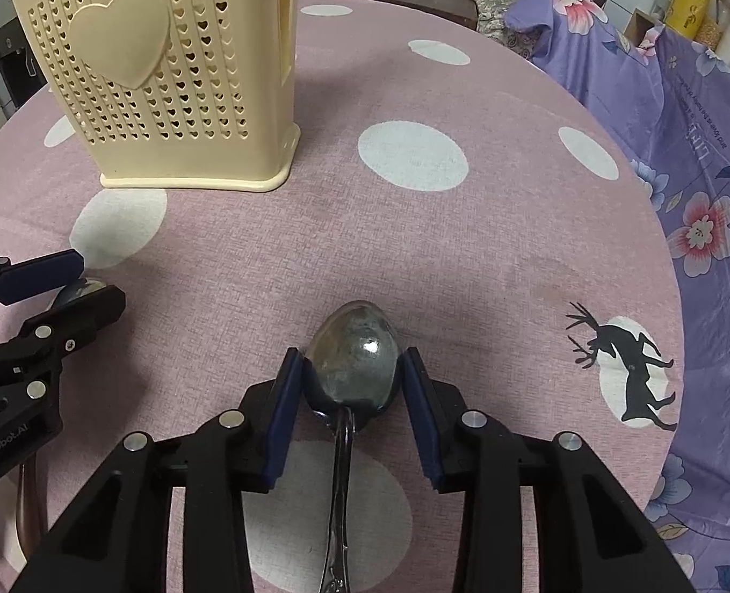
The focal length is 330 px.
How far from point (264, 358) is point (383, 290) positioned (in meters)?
0.059

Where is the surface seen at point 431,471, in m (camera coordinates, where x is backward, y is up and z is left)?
(-0.074, -0.044, -0.017)

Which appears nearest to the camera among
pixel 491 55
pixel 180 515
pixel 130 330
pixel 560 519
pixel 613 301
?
pixel 560 519

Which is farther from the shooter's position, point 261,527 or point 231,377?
point 231,377

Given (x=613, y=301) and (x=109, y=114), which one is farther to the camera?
(x=613, y=301)

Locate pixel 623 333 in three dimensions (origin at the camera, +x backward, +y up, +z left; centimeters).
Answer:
(-15.0, -2.5, -15.2)

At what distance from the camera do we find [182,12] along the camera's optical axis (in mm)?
71

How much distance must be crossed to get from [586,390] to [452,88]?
9.86 inches

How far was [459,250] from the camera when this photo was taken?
160 mm

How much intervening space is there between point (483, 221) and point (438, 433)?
5.09 inches

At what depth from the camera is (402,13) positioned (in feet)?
1.102

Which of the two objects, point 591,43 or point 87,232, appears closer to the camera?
point 87,232

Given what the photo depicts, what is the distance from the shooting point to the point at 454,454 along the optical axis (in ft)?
0.239

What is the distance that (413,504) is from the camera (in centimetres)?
10.8

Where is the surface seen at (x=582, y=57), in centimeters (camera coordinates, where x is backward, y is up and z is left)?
(-33.9, 37.6, -36.1)

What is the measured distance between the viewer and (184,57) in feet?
0.293

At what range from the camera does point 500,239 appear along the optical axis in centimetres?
16.7

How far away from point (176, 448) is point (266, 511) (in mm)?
52

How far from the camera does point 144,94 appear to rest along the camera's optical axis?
0.102m

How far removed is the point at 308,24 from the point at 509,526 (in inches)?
17.39

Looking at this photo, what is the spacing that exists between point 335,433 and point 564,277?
0.145 metres

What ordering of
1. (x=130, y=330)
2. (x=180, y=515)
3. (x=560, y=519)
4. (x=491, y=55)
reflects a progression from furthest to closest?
1. (x=491, y=55)
2. (x=130, y=330)
3. (x=180, y=515)
4. (x=560, y=519)

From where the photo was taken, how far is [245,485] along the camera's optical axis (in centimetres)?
6.6
